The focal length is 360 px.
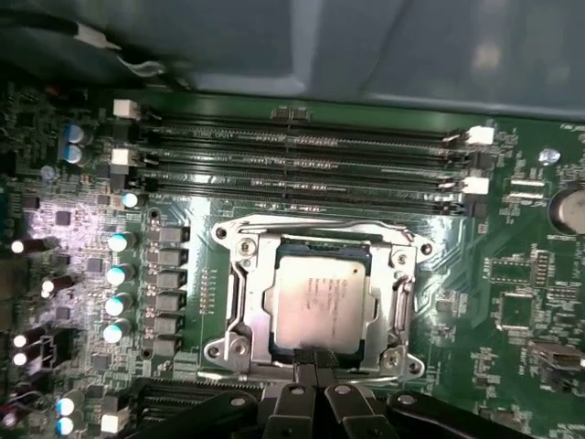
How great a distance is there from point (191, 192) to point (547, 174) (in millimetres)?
163

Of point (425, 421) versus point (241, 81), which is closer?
point (425, 421)

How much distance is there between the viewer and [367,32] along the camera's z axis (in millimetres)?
102

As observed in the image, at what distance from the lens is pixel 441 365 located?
169mm

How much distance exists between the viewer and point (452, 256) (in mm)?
166

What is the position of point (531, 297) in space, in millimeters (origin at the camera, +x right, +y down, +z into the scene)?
(111, 34, 167)

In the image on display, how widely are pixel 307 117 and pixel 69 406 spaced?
170 mm

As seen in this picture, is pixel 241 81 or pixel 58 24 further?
pixel 241 81

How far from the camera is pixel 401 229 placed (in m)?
0.163

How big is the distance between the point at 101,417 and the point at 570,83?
241 mm

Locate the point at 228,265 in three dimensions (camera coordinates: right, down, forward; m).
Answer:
(-0.029, 0.019, 0.167)

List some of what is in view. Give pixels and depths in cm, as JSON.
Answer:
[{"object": "flat silvery-grey square cpu", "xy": [321, 306], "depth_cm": 16.0}, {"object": "green circuit board", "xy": [513, 275], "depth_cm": 16.6}]

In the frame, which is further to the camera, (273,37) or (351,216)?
(351,216)

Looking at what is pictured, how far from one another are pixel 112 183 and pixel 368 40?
11.2cm

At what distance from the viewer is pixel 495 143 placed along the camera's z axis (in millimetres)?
164

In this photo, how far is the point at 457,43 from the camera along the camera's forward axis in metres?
0.104

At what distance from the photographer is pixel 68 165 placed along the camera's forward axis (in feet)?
0.546

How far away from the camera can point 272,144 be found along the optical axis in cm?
16.3
